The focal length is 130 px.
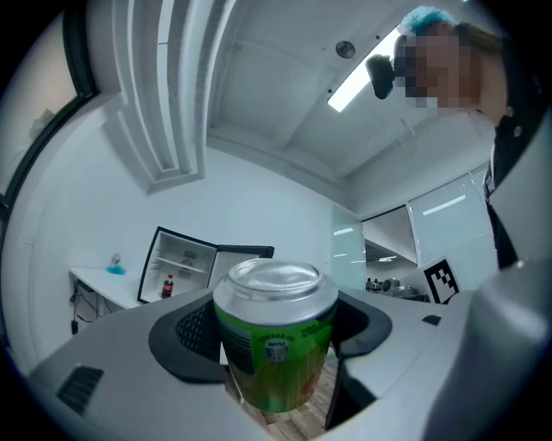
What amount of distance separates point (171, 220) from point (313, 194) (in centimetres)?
188.8

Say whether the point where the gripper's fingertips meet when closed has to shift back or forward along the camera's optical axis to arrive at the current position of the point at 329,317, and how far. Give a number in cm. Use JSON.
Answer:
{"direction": "back", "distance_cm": 4.2}

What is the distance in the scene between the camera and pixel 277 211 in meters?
1.589

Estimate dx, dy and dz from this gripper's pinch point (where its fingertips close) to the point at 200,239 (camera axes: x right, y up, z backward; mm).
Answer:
(-722, -117, -1020)

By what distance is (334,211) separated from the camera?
2.026 m

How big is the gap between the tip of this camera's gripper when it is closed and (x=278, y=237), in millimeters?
1377

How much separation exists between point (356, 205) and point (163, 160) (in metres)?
3.202

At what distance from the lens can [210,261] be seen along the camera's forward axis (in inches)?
34.69

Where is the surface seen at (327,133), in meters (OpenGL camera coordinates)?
(0.885, 1.521, -1.907)

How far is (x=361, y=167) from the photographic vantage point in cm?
240.8

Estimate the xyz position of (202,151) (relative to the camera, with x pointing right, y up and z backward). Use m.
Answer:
(-0.676, 0.645, -1.019)

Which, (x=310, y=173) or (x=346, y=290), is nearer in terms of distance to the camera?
(x=346, y=290)

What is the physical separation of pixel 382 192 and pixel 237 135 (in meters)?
2.744

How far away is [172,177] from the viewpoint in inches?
47.66

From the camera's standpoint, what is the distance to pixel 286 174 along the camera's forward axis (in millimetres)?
2040

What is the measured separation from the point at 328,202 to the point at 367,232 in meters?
1.065

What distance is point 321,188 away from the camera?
2.276m

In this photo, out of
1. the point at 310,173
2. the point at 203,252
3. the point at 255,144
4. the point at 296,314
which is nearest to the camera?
the point at 296,314

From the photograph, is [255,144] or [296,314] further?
[255,144]

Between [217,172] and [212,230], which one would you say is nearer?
[212,230]

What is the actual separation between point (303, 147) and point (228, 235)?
210.8cm

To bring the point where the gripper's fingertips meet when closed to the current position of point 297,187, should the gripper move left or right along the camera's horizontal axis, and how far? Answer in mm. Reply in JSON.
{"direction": "right", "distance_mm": 306}

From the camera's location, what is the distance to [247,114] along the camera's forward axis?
1.743 meters

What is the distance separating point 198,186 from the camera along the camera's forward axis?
1.299 m

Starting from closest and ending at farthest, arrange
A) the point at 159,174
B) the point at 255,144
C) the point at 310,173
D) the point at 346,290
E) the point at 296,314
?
the point at 296,314 → the point at 346,290 → the point at 159,174 → the point at 255,144 → the point at 310,173

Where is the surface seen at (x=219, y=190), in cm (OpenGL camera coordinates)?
(-63.3, 34.2, -137.7)

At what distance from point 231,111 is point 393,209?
3.134 m
